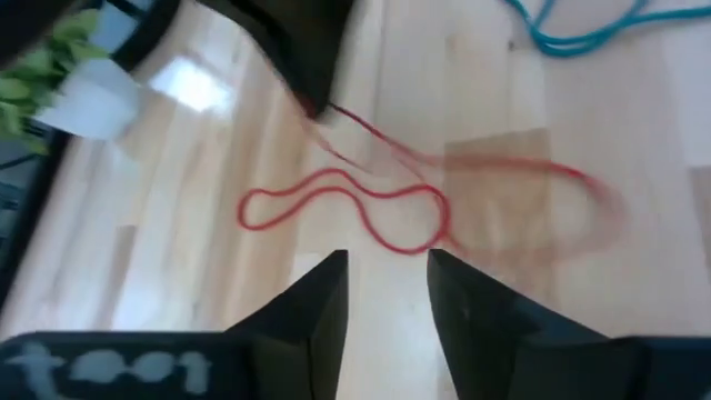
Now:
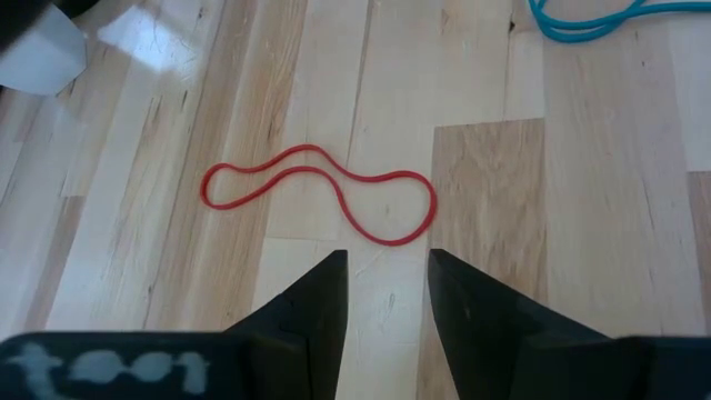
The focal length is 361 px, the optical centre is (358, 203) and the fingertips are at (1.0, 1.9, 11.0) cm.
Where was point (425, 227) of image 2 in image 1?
[440, 234]
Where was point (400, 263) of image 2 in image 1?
[418, 270]
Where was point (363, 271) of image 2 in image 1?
[385, 280]
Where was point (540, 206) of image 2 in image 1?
[546, 209]
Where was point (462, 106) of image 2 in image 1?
[469, 121]
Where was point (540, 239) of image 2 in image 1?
[548, 242]
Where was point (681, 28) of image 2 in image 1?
[676, 33]
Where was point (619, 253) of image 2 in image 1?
[625, 251]
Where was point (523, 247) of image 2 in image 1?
[532, 249]
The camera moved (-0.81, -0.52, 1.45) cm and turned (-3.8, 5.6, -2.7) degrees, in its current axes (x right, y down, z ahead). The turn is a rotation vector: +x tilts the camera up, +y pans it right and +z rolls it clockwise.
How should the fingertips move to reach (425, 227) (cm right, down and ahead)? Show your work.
In image 1: (440, 234)
Lens distortion: small
Corrected for the turn = (440, 234) rotated by (3.8, -5.6, 2.7) degrees = (402, 213)
Shift in x = 402 − 425 = -23 px
Pixels from centre = 402 − 358 = 44 px
Depth = (focal length × move right − pixels from centre × move ahead) ÷ shift = (361 × (-0.81) − 44 × 1.45) ÷ (-23) = (-292.41 − 63.8) ÷ (-23) = -356.21 ÷ (-23) = 15.5 cm
Right of the camera = (x − centre x) × depth ÷ focal length = (425 − 358) × 15.5 ÷ 361 = 2.9 cm
Down from the camera = (y − centre y) × depth ÷ focal length = (227 − 203) × 15.5 ÷ 361 = 1.0 cm
From the fingertips = (right, down, depth) − fingertips = (2.9, 1.0, 15.5) − (1.0, 1.9, 11.0) = (1.9, -0.9, 4.5) cm
Between the fingers? no
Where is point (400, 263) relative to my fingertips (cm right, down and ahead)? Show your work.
In image 1: (418, 270)
Lens distortion: small
Corrected for the turn = (418, 270) rotated by (3.8, -5.6, 2.7) degrees = (379, 247)
Shift in x = 379 − 400 = -21 px
Pixels from centre = 379 − 358 = 21 px
Depth = (focal length × move right − pixels from centre × move ahead) ÷ shift = (361 × (-0.81) − 21 × 1.45) ÷ (-21) = (-292.41 − 30.45) ÷ (-21) = -322.86 ÷ (-21) = 15.4 cm
Right of the camera = (x − centre x) × depth ÷ focal length = (400 − 358) × 15.4 ÷ 361 = 1.8 cm
Down from the camera = (y − centre y) × depth ÷ focal length = (263 − 203) × 15.4 ÷ 361 = 2.6 cm
From the fingertips = (right, down, depth) − fingertips = (1.8, 2.6, 15.4) − (1.0, 1.9, 11.0) = (0.8, 0.7, 4.4) cm
Between the fingers? no
